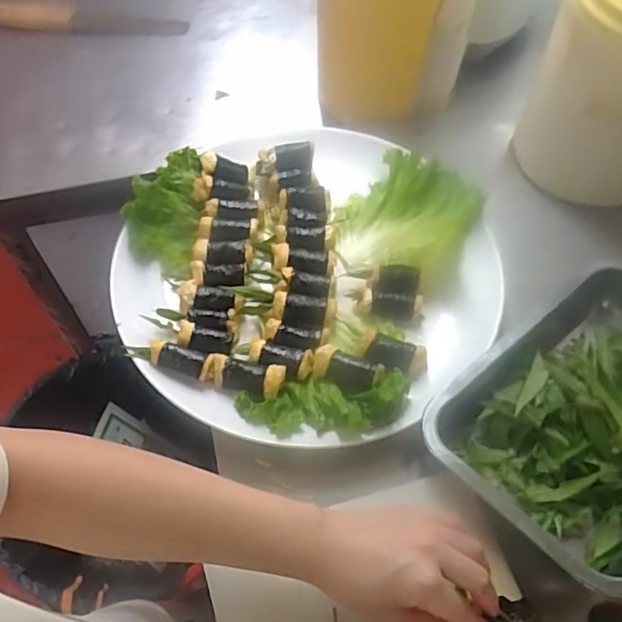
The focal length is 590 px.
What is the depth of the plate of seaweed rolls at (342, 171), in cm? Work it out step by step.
Opposite edges: (109, 290), (506, 290)
Actual size: about 36.4 cm
Apparent size = 506 - 109 = 397 px
Depth = focal length * actual size / apparent size = 590 * 36.4 / 397 = 54.1 cm
